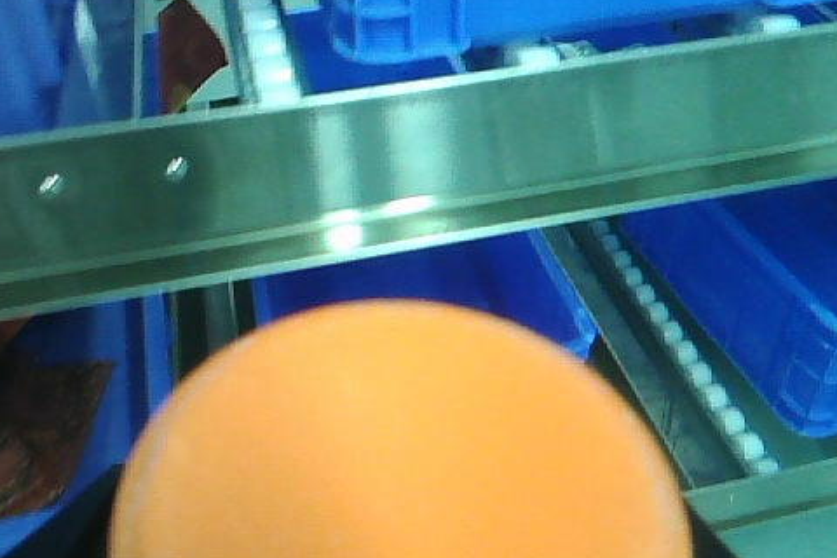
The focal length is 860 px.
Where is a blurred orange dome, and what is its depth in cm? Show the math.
Location: (401, 520)
Opposite edges: (112, 514), (686, 514)
Apparent size = 686 − 112 = 574 px
Actual size ≈ 5.6 cm
Distance = focal length × actual size / apparent size = 860 × 5.6 / 574 = 8.4 cm
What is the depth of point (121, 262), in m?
0.447
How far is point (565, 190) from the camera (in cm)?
48.2
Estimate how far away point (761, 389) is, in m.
0.917
